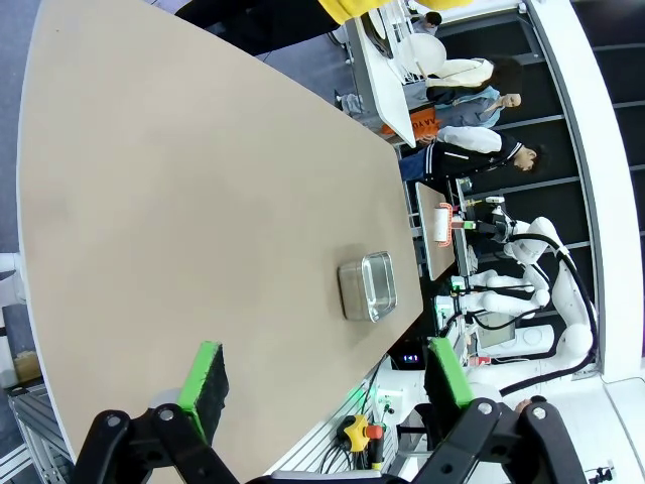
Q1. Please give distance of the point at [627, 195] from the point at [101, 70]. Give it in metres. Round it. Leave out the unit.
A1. 5.2

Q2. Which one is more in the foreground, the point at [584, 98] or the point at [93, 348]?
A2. point at [93, 348]

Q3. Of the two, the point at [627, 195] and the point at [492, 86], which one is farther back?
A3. point at [627, 195]

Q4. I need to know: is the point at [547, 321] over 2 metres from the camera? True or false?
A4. true

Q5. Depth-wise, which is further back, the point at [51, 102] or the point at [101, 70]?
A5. point at [101, 70]

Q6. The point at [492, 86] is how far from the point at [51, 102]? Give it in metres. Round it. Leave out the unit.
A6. 3.4

